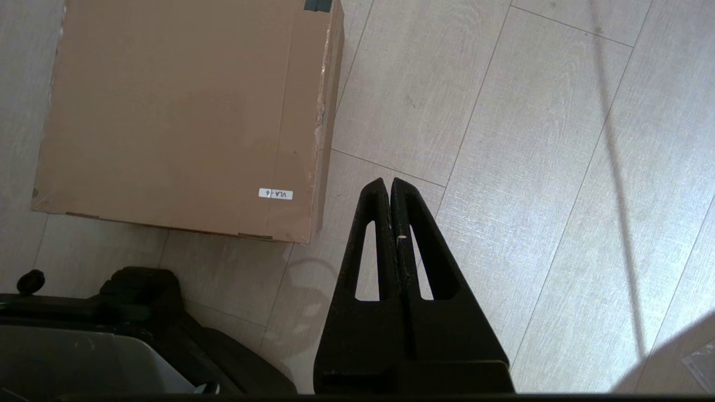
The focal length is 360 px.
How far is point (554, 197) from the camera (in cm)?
64.1
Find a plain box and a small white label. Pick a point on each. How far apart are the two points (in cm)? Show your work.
Plain box: pixel (190, 121), depth ≈ 45.4 cm
Small white label: pixel (266, 193), depth ≈ 45.4 cm
Offset across the image ≈ 13.3 cm
Depth offset = 45.4 - 45.4 = 0.0 cm
Straight-line distance = √(offset across the image² + depth offset²) = √(13.3² + 0.0²) = 13.3 cm
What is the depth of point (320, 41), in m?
0.46
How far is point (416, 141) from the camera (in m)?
0.63
